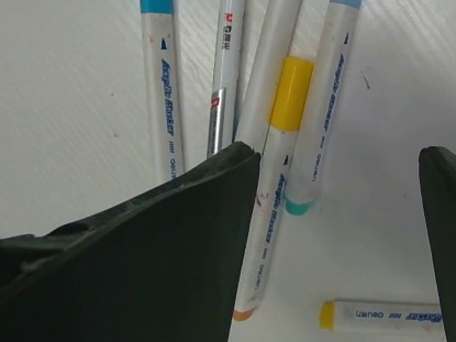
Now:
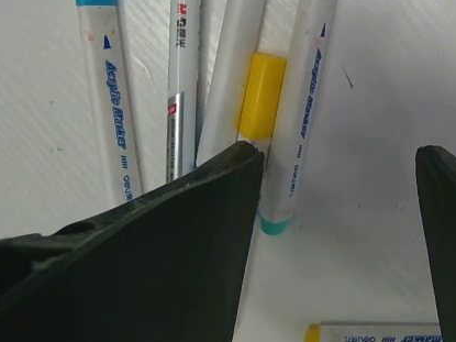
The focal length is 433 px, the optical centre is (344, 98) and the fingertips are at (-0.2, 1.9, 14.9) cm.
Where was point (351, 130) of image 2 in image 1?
[367, 125]
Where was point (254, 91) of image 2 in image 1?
[285, 89]
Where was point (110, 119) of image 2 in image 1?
[162, 109]
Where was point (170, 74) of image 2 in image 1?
[215, 72]
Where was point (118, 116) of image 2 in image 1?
[169, 107]
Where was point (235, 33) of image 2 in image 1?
[271, 39]
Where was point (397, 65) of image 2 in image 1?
[408, 70]
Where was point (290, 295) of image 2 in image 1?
[309, 271]
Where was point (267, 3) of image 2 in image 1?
[299, 15]
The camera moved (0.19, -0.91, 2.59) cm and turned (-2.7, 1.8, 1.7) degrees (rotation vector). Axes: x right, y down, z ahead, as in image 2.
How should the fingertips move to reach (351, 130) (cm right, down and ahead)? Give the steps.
Match in image 1: (367, 125)
Lens distortion: small
Without the rotation = (367, 125) rotated by (2.7, -1.8, -1.7) degrees = (354, 104)
Parallax in y = 104 - 130 = -26 px
Pixels from centre = 104 - 98 = 6 px
Depth = (focal length * move down - pixels from centre * move ahead) / parallax = (433 * (-0.91) - 6 * 2.59) / (-26) = (-394.03 - 15.54) / (-26) = -409.57 / (-26) = 15.8 cm
Right of the camera = (x - centre x) * depth / focal length = (351 - 344) * 15.8 / 433 = 0.3 cm
Down from the camera = (y - centre y) * depth / focal length = (130 - 98) * 15.8 / 433 = 1.2 cm
Offset = (right, down, depth) - fingertips = (0.3, 1.2, 15.8) - (-0.2, 1.9, 14.9) = (0.5, -0.7, 0.9) cm
Between the fingers? maybe
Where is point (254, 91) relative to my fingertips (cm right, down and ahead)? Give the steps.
Match in image 1: (285, 89)
Lens distortion: small
Without the rotation = (285, 89) rotated by (2.7, -1.8, -1.7) degrees = (270, 70)
Parallax in y = 70 - 91 = -21 px
Pixels from centre = 70 - 98 = -28 px
Depth = (focal length * move down - pixels from centre * move ahead) / parallax = (433 * (-0.91) - (-28) * 2.59) / (-21) = (-394.03 - (-72.52)) / (-21) = -321.51 / (-21) = 15.3 cm
Right of the camera = (x - centre x) * depth / focal length = (254 - 344) * 15.3 / 433 = -3.2 cm
Down from the camera = (y - centre y) * depth / focal length = (91 - 98) * 15.3 / 433 = -0.2 cm
Offset = (right, down, depth) - fingertips = (-3.2, -0.2, 15.3) - (-0.2, 1.9, 14.9) = (-3.0, -2.1, 0.4) cm
Between the fingers? no
